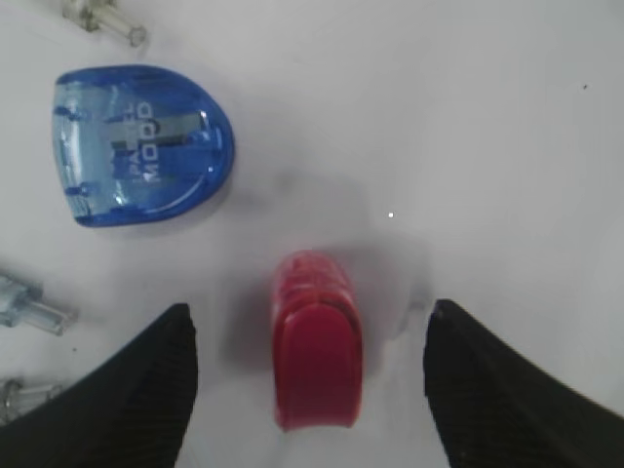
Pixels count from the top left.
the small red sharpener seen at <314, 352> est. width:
1.9 cm
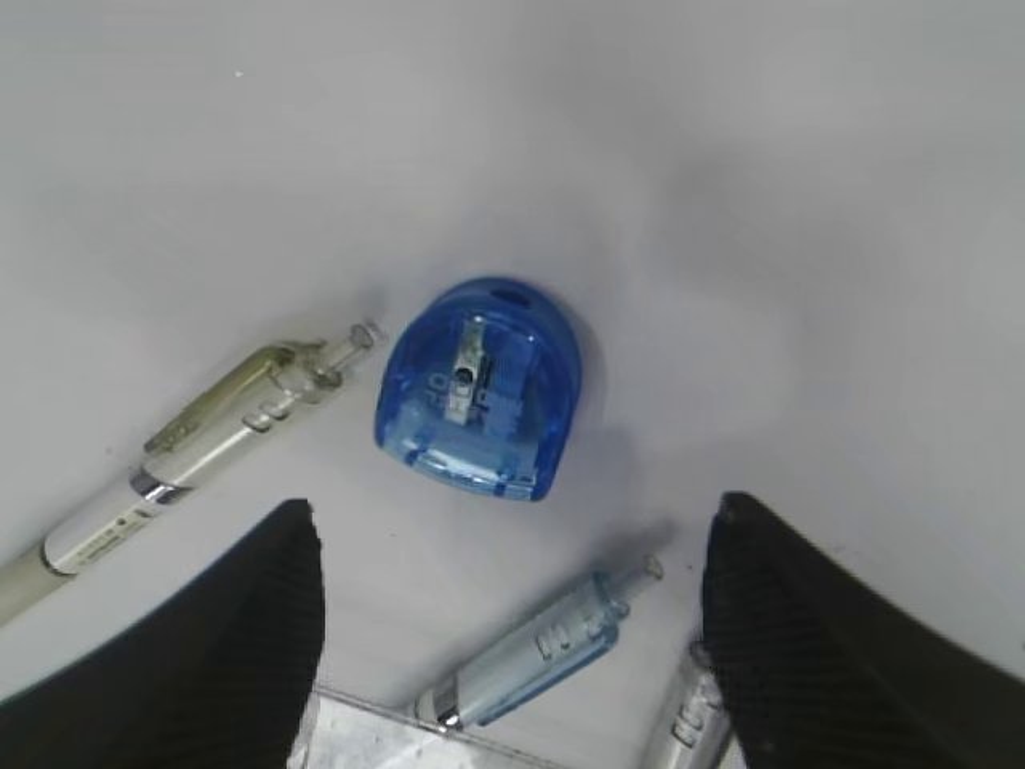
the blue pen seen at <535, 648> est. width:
1.6 cm
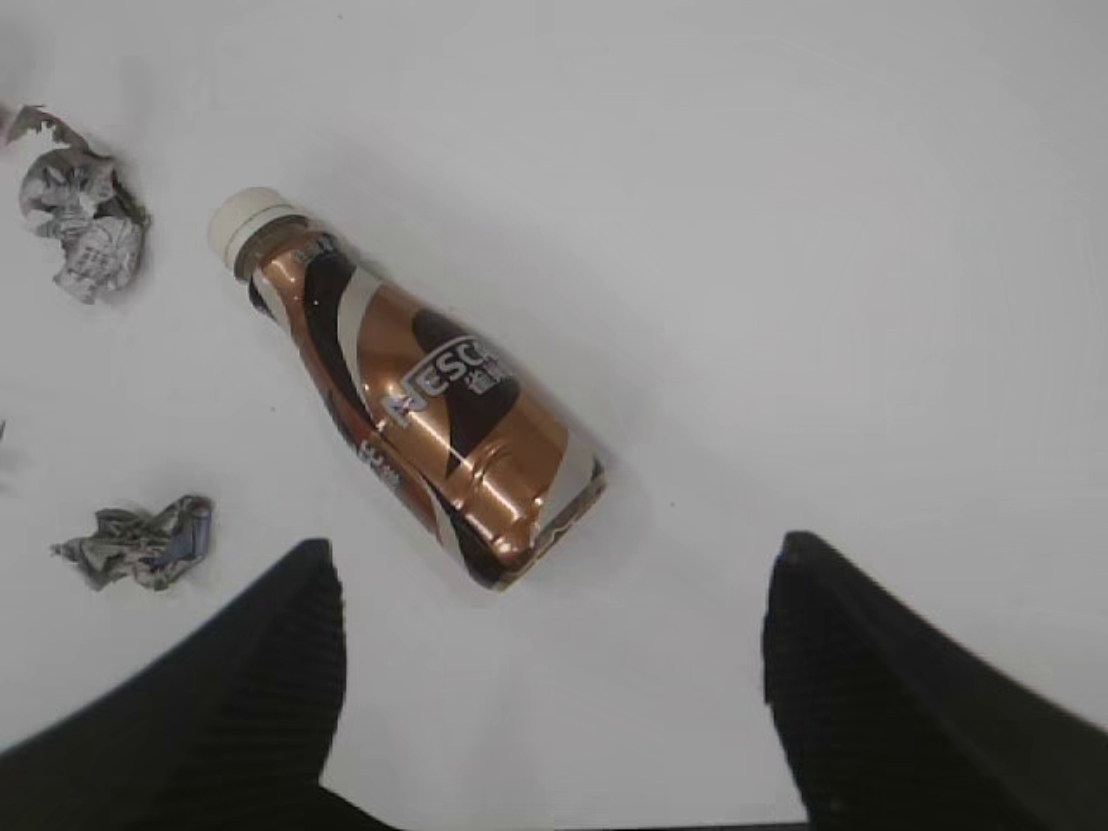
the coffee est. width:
5.1 cm
